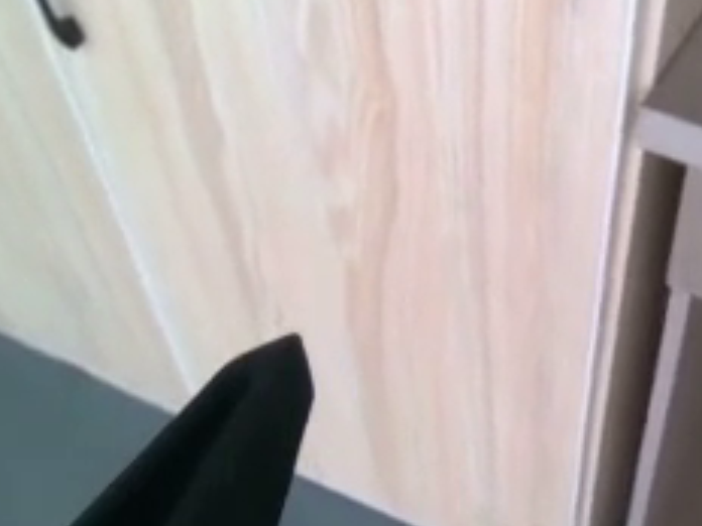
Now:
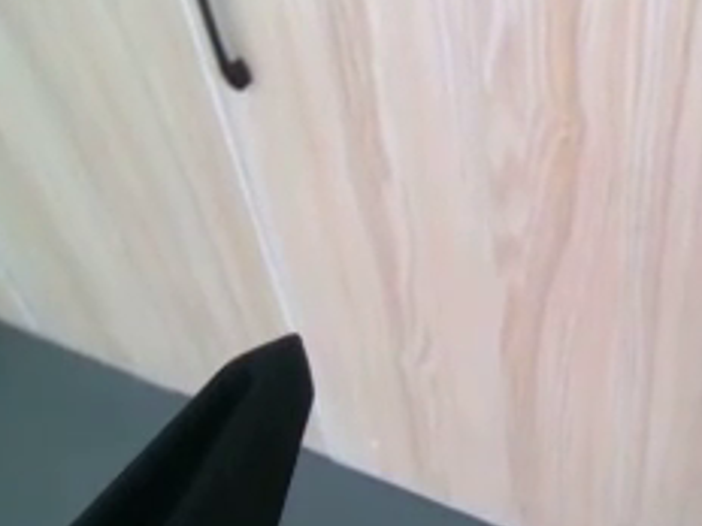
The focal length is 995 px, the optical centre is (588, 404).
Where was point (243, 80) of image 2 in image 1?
[75, 38]
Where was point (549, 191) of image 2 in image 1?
[372, 165]
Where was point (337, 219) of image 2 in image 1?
[181, 185]
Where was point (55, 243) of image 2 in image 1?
out of view
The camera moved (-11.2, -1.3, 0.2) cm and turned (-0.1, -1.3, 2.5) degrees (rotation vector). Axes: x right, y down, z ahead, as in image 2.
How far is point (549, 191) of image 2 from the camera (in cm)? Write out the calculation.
Match in image 1: (372, 165)
Lens distortion: small
Corrected for the turn = (372, 165) rotated by (0.1, 1.3, -2.5) degrees = (385, 173)
Parallax in x = 385 - 549 = -164 px
Pixels from centre = 385 - 588 = -203 px
Depth = (focal length × move right - pixels from centre × move ahead) / parallax = (995 × (-11.2) - (-203) × 0.2) / (-164) = (-11144 - (-40.6)) / (-164) = -11103.4 / (-164) = 67.7 cm
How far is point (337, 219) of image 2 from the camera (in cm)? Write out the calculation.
Match in image 1: (181, 185)
Lens distortion: small
Corrected for the turn = (181, 185) rotated by (0.1, 1.3, -2.5) degrees = (198, 202)
Parallax in x = 198 - 337 = -139 px
Pixels from centre = 198 - 588 = -390 px
Depth = (focal length × move right - pixels from centre × move ahead) / parallax = (995 × (-11.2) - (-390) × 0.2) / (-139) = (-11144 - (-78)) / (-139) = -11066 / (-139) = 79.6 cm
